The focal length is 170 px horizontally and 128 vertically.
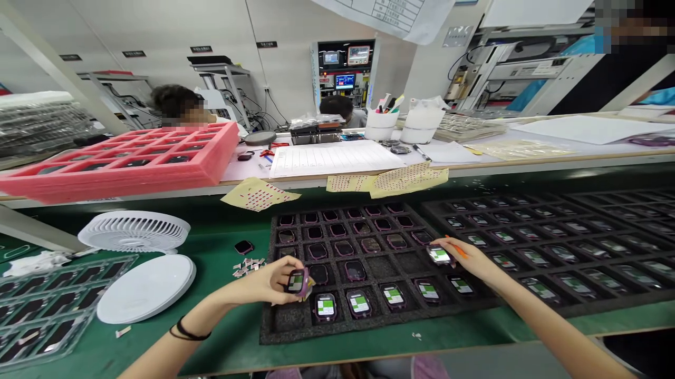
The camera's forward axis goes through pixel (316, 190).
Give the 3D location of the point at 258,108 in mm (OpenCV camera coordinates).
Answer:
(-954, -1795, 2770)

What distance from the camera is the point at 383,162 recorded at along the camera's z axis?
15.28 inches

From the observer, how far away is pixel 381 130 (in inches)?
20.60

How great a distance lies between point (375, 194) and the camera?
1.429ft

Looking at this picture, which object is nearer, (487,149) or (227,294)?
(227,294)

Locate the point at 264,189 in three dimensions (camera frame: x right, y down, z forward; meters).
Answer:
(-0.120, -0.005, 0.391)

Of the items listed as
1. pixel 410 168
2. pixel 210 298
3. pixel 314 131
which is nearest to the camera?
pixel 210 298

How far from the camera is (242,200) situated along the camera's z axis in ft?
1.369

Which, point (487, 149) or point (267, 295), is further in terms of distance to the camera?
point (487, 149)

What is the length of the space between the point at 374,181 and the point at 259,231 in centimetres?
40.0

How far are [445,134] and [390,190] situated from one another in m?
0.311

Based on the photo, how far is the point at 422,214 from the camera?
507mm

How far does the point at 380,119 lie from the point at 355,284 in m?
0.562

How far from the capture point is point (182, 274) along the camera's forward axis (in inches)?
14.94

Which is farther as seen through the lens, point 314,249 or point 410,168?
point 314,249

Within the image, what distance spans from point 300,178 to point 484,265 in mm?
391

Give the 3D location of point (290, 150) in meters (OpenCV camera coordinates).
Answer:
(-0.074, -0.153, 0.484)

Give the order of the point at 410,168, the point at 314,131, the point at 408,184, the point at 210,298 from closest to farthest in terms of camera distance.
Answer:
the point at 210,298 < the point at 410,168 < the point at 408,184 < the point at 314,131

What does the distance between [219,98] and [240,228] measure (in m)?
1.974

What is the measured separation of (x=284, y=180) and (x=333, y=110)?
2.623 ft

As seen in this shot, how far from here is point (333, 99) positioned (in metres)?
0.908

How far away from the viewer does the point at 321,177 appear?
37.2cm

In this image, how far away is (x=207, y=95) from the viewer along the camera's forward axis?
1862mm
